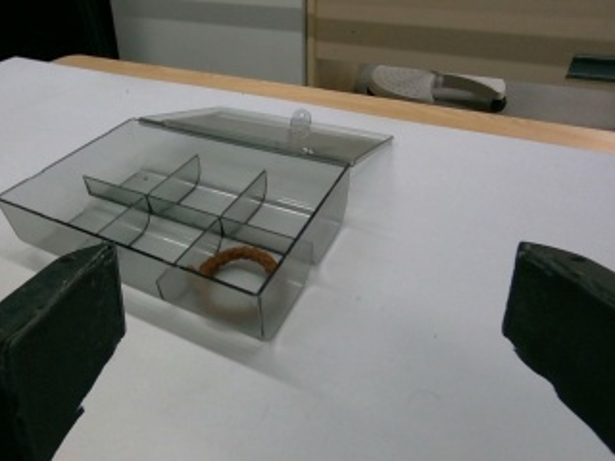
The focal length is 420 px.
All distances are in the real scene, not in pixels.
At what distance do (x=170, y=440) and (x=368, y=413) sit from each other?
86mm

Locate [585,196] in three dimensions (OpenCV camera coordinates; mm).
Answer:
(199, -24, 315)

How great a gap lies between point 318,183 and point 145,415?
0.172 meters

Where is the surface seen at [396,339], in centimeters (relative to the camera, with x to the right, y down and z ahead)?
(4.5, 5.5, 21.5)

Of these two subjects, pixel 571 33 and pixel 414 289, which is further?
pixel 571 33

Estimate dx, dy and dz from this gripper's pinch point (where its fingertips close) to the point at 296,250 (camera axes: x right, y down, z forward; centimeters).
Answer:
(-0.6, 0.1, 9.5)

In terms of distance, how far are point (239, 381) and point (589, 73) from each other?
54.94 inches

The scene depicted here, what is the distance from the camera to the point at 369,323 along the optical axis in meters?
0.223

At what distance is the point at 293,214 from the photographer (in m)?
0.291

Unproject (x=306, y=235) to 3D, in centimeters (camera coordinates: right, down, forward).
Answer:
(-0.1, 0.2, 21.7)

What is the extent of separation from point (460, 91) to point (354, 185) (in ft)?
6.039

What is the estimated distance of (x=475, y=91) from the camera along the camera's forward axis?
1.899 metres

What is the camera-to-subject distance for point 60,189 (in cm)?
27.1

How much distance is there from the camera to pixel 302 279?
0.760 feet

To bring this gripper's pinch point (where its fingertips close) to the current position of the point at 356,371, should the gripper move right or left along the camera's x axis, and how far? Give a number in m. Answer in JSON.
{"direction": "right", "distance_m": 0.023}

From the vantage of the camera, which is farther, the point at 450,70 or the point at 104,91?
the point at 450,70

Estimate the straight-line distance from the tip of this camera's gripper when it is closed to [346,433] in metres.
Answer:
0.102

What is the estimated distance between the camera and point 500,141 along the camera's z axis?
0.382 m

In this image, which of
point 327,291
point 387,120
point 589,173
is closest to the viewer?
point 327,291

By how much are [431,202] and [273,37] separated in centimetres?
134.9

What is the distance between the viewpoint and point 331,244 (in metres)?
0.270

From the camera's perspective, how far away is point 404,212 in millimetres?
299

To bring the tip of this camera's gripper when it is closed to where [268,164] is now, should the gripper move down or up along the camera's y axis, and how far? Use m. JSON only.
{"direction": "up", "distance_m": 0.055}

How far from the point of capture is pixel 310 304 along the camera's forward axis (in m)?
0.232

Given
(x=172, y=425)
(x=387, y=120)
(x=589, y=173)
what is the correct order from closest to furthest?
(x=172, y=425)
(x=589, y=173)
(x=387, y=120)

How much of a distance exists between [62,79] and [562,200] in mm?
567

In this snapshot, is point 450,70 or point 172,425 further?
point 450,70
